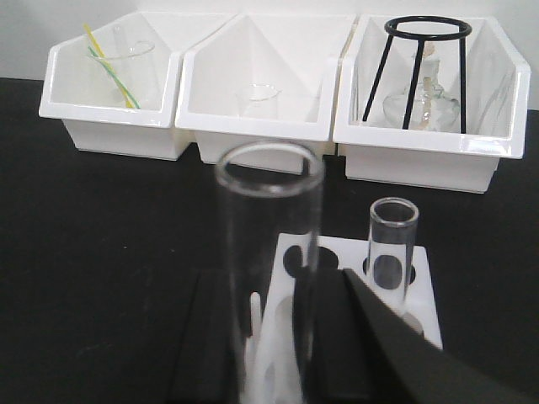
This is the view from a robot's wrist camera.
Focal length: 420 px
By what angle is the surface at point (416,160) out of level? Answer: 80 degrees
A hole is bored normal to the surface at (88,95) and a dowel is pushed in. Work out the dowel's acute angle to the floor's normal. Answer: 77 degrees
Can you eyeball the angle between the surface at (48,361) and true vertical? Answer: 90 degrees
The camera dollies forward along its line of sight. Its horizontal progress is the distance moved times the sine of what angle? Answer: 54 degrees
